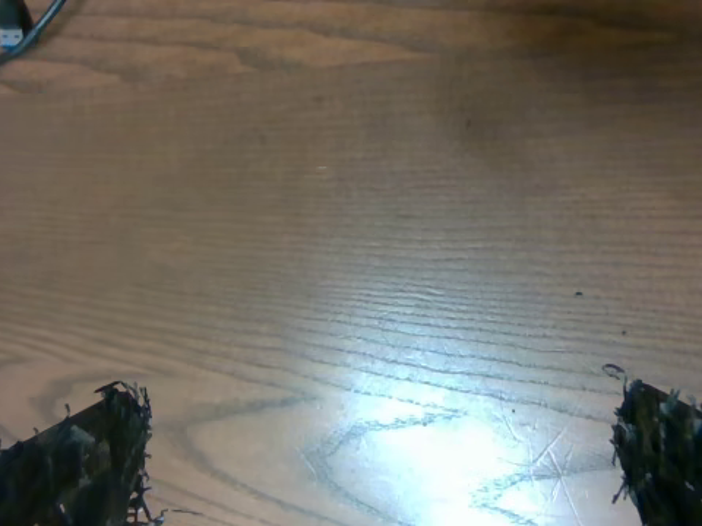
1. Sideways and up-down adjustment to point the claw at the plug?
left by 219mm, then up by 80mm
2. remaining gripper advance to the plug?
247mm
